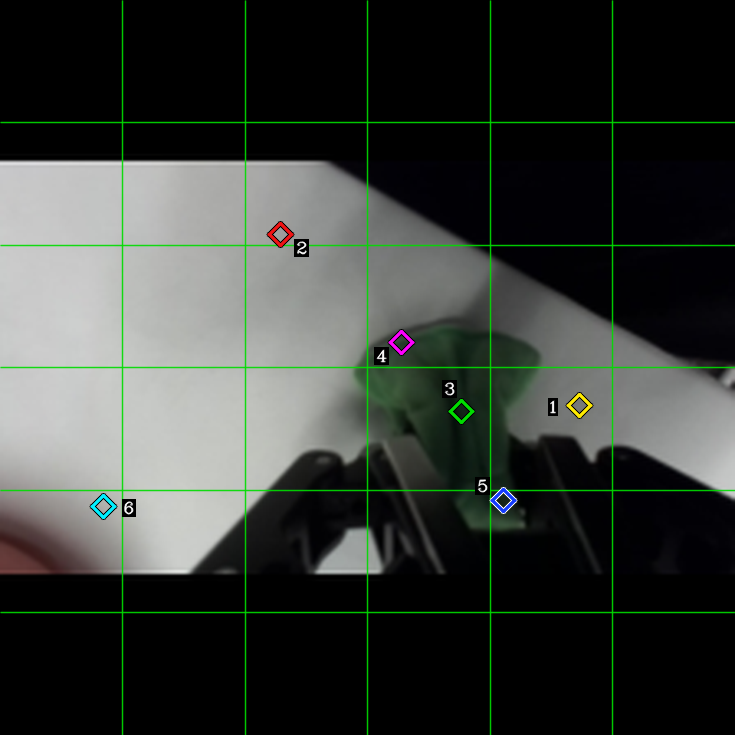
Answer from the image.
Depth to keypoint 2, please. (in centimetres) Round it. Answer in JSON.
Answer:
{"result_cm": 16}
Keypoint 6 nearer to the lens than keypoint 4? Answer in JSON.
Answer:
{"result": false}
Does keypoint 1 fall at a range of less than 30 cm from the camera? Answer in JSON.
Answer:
{"result": true}
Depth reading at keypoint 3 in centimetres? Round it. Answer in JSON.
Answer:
{"result_cm": 13}
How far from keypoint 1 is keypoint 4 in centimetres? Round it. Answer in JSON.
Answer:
{"result_cm": 8}
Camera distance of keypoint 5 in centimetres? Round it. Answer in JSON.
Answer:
{"result_cm": 12}
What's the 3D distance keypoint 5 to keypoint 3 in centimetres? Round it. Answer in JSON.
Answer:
{"result_cm": 3}
